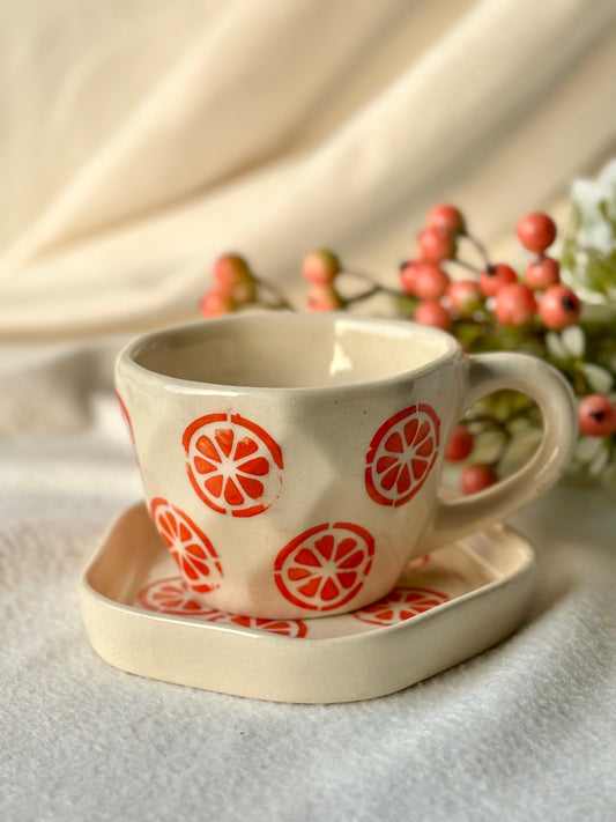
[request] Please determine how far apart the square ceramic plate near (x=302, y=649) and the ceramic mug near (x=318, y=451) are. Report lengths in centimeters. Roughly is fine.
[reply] 5cm.
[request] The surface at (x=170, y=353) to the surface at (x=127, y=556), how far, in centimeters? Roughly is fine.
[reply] 6cm.
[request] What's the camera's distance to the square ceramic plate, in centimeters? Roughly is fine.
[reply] 39cm.
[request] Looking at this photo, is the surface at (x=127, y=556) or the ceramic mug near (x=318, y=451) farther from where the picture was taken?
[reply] The surface at (x=127, y=556).
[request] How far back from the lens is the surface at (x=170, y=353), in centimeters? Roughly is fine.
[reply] 45cm.
